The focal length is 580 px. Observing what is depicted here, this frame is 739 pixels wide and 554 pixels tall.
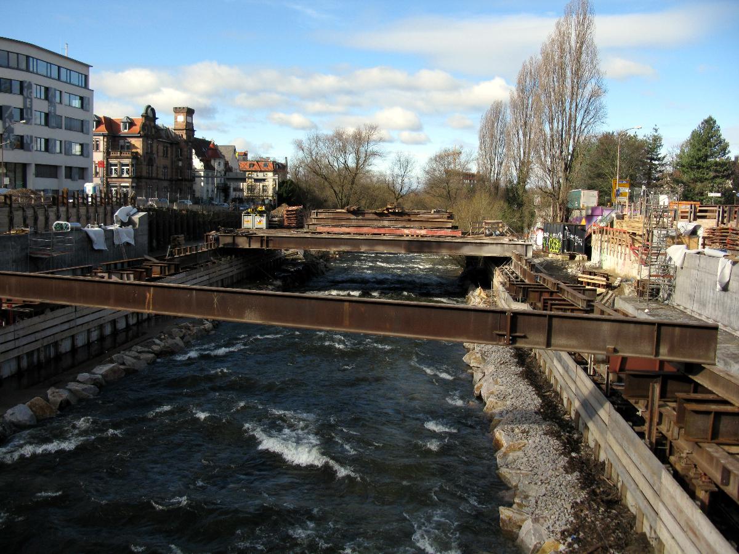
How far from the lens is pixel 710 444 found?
10.7 meters

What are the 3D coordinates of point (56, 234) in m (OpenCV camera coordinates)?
(-16.16, -2.18, 29.84)

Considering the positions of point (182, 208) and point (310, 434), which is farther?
point (182, 208)

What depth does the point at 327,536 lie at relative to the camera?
11.8m

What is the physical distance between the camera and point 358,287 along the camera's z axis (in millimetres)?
43375

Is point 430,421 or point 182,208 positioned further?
point 182,208

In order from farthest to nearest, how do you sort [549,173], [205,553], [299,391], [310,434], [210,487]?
[549,173]
[299,391]
[310,434]
[210,487]
[205,553]

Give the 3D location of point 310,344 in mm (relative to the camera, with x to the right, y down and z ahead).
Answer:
(-2724, 3091, 26500)

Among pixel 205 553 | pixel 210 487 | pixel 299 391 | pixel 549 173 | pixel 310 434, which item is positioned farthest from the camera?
pixel 549 173

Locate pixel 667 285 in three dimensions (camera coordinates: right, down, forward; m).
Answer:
(15.28, 0.43, 29.67)

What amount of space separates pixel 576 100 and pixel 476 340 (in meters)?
45.3

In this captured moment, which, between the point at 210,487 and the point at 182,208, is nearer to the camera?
the point at 210,487

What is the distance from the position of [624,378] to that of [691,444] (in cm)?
521

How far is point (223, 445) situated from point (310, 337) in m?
12.2

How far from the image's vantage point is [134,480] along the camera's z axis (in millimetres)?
13953

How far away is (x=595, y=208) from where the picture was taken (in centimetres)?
5294

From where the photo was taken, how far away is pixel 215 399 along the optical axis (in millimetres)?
19188

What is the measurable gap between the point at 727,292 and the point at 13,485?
85.5 feet

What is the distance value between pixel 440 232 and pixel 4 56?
1606 inches

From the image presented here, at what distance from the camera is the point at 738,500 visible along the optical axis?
29.6 ft

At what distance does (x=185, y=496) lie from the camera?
43.5 feet

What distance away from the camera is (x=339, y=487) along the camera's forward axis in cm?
1370

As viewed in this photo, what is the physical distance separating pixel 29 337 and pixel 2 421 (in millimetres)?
5771
